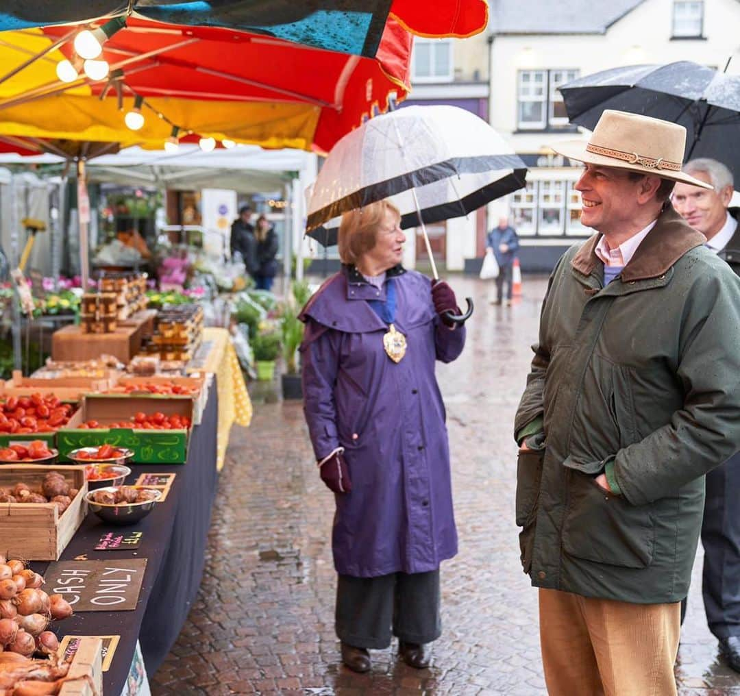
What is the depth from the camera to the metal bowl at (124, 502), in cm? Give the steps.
Opposite edges: (86, 501), (160, 501)
True size across the view ≈ 25.3 cm
Apparent size = 160 - 86 = 74 px
Focal length ≈ 950 px
Depth = focal length × true size / apparent size = 950 × 25.3 / 74 = 324.8 cm
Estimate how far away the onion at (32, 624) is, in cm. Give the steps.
Opposite edges: (19, 623), (49, 623)
True size across the view ≈ 7.2 cm
Apparent size = 49 - 19 = 30 px
Depth = focal length × true size / apparent size = 950 × 7.2 / 30 = 228.0 cm
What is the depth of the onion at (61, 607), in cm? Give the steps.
Opposite edges: (57, 593), (57, 620)
True size across the view ≈ 6.9 cm
Apparent size = 620 - 593 = 27 px
Depth = focal length × true size / apparent size = 950 × 6.9 / 27 = 242.8 cm
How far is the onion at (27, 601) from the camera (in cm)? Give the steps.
Opposite edges: (14, 602), (43, 602)
True size across the view ≈ 7.1 cm
Apparent size = 43 - 14 = 29 px
Depth = focal length × true size / apparent size = 950 × 7.1 / 29 = 232.6 cm
